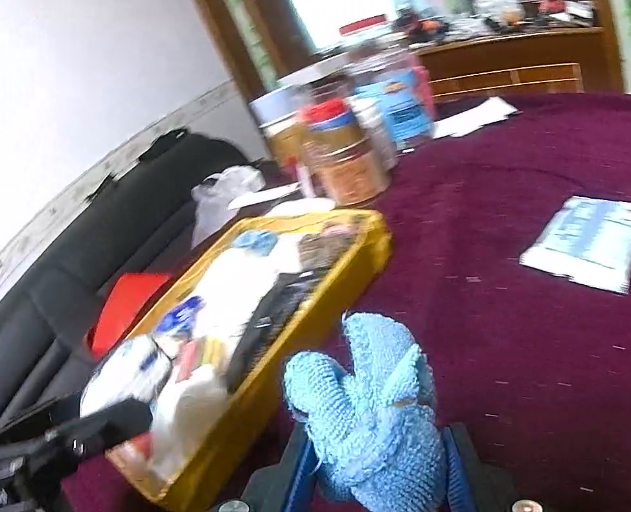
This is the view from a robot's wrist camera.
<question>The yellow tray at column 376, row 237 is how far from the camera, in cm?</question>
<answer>36.3cm</answer>
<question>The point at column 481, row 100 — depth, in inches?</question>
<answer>25.2in</answer>
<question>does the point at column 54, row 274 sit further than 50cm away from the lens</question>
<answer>yes</answer>
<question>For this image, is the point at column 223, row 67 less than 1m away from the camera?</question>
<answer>no</answer>
